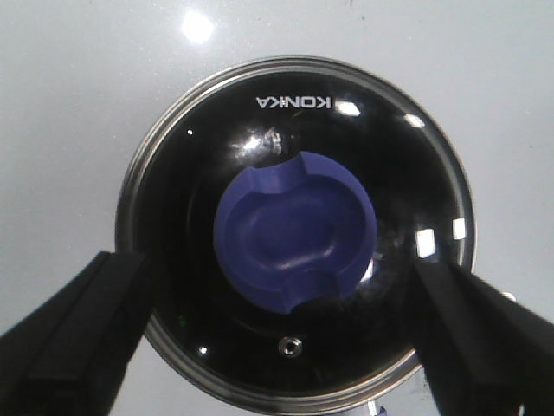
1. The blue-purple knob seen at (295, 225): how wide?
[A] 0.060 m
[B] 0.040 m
A
